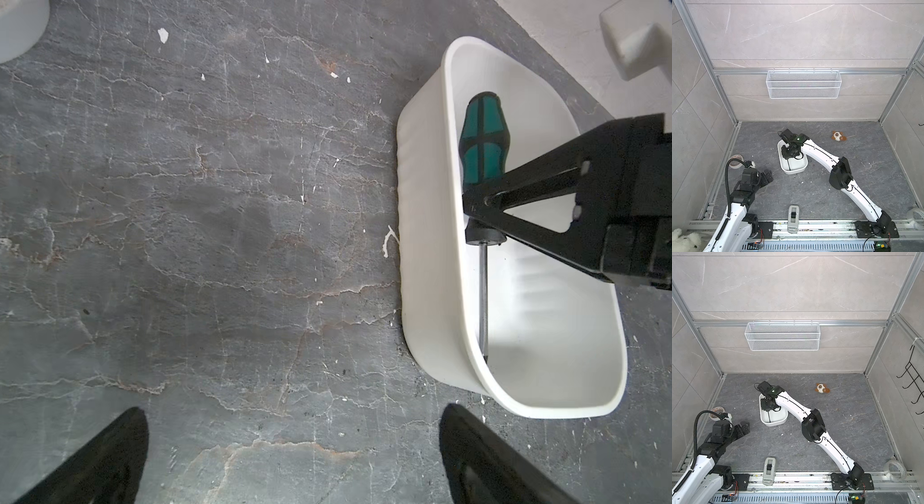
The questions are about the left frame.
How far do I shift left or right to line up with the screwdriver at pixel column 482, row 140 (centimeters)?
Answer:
Right by 13.1cm
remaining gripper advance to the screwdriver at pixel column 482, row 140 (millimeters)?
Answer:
Roughly 155mm
